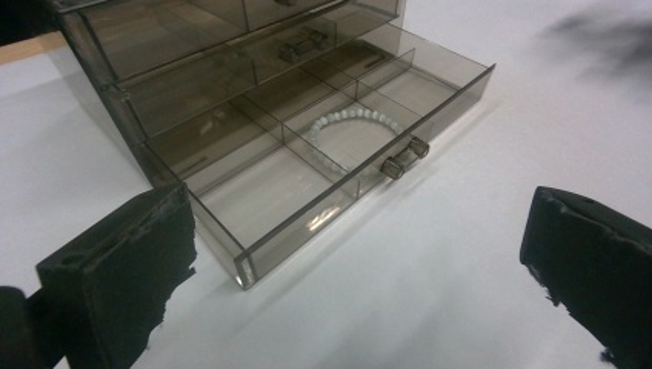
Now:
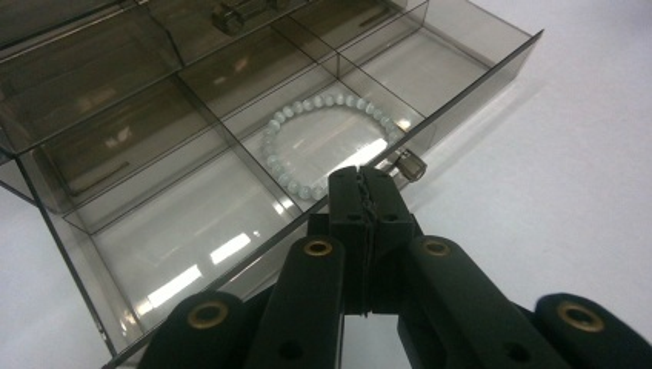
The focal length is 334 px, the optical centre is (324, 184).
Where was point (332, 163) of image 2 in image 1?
[360, 153]
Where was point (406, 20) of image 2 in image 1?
[398, 63]
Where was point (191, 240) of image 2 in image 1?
[265, 204]
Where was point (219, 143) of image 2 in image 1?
[273, 143]
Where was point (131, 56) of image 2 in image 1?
[230, 74]
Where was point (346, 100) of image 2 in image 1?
[365, 113]
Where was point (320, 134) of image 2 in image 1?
[348, 135]
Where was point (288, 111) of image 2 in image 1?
[324, 120]
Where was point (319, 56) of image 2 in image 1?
[339, 85]
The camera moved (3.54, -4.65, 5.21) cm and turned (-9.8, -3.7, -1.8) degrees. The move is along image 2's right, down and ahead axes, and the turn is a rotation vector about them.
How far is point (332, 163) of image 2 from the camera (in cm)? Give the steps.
Match in image 1: (360, 153)
Lens distortion: small
With the camera's turn undone = (360, 153) rotated by (9.8, 3.7, 1.8) degrees = (385, 95)
Parallax in y = 95 - 163 = -68 px
Pixels from centre = 95 - 184 = -89 px
Depth = (focal length * move down - pixels from centre * move ahead) / parallax = (334 * (-4.65) - (-89) * 5.21) / (-68) = (-1553.1 - (-463.69)) / (-68) = -1089.41 / (-68) = 16.0 cm
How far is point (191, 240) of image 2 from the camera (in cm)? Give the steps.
Match in image 1: (265, 204)
Lens distortion: small
With the camera's turn undone = (265, 204) rotated by (9.8, 3.7, 1.8) degrees = (287, 145)
Parallax in x = 287 - 191 = 96 px
Pixels from centre = 287 - 324 = -37 px
Depth = (focal length * move right - pixels from centre * move ahead) / parallax = (334 * 3.54 - (-37) * 5.21) / 96 = (1182.36 - (-192.77)) / 96 = 1375.13 / 96 = 14.3 cm
